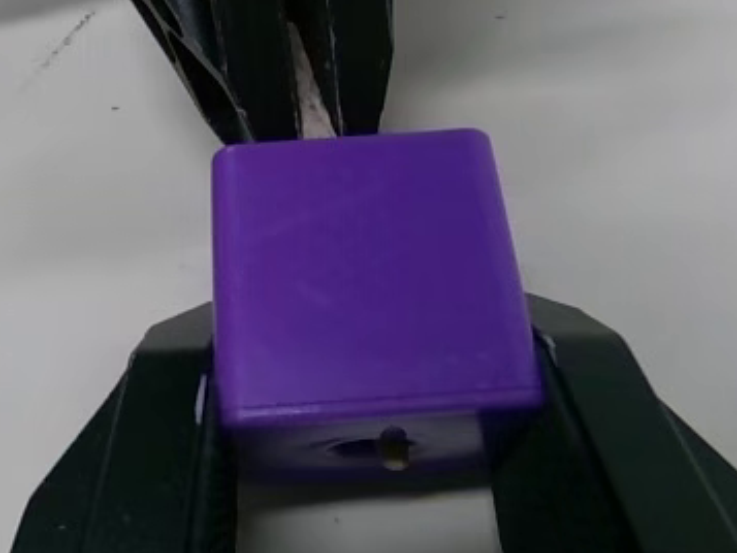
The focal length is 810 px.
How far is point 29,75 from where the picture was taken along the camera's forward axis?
0.431ft

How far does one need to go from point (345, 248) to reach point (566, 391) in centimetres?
2.3

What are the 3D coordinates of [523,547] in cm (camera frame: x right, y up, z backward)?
(1.5, -2.6, -8.0)

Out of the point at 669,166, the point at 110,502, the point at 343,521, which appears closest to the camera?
the point at 110,502

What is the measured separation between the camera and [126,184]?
0.388 feet

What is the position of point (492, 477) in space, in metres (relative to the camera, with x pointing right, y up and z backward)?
(0.014, -0.022, -0.092)

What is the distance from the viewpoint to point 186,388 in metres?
0.07

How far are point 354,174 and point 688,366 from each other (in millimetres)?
50

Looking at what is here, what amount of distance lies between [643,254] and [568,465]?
0.167 ft

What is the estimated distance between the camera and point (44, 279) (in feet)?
0.36

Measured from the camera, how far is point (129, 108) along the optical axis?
126mm

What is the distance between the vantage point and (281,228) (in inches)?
3.04

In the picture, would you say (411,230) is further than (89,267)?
No

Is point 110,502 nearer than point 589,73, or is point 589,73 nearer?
point 110,502

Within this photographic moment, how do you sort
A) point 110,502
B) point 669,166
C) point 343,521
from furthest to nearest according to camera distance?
1. point 669,166
2. point 343,521
3. point 110,502

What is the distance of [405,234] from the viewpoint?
3.05 inches

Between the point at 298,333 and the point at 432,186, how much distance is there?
2.0 cm

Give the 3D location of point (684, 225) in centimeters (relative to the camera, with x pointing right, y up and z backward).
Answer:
(4.3, 0.7, -11.5)

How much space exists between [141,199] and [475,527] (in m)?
0.07

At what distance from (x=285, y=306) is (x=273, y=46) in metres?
0.03

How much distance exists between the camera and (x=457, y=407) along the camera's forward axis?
0.234 feet

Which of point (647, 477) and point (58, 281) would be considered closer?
point (647, 477)

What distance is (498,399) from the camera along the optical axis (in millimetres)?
72
